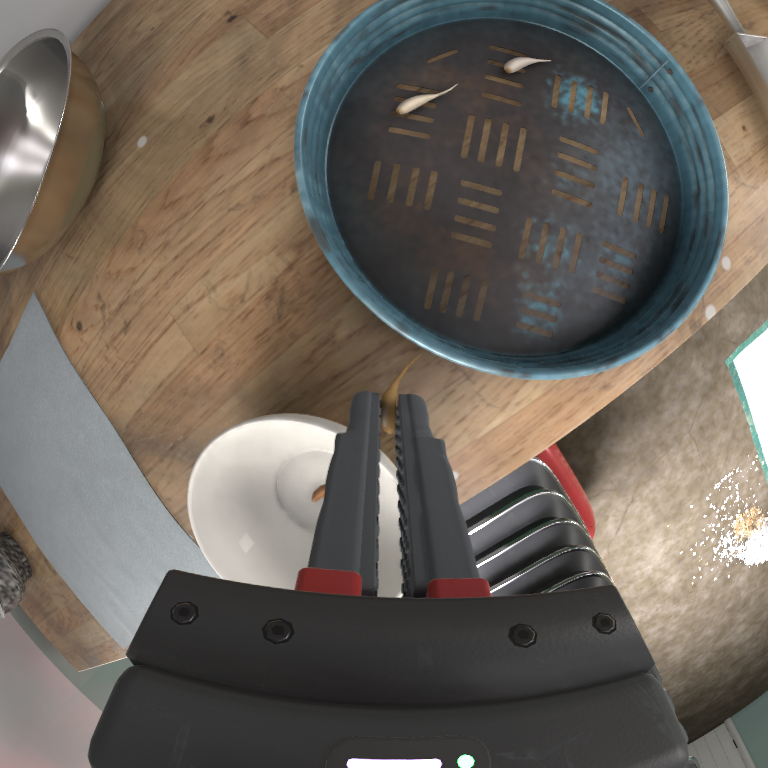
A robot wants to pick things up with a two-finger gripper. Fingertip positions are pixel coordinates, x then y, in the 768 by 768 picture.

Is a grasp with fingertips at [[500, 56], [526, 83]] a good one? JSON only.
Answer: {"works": true}

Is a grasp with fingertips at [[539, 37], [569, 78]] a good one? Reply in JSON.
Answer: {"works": false, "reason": "misses"}

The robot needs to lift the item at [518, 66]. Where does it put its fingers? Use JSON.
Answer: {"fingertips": [[512, 49], [537, 80]]}

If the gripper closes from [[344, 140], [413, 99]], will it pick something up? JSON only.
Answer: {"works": false, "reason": "finger_hits_object"}

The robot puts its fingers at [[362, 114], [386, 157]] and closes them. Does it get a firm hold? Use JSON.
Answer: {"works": false, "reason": "misses"}

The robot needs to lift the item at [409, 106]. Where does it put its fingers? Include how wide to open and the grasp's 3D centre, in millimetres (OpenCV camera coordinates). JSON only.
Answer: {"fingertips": [[410, 91], [424, 122]], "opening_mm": 27, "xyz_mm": [22, -182, 217]}

